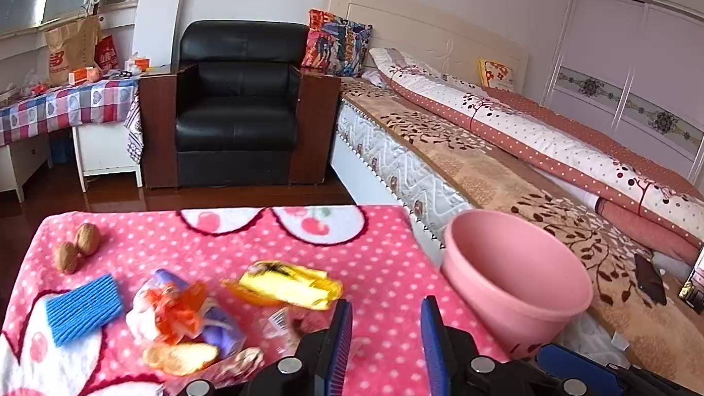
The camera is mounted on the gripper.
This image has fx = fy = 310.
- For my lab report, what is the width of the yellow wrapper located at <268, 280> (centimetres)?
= 3.3
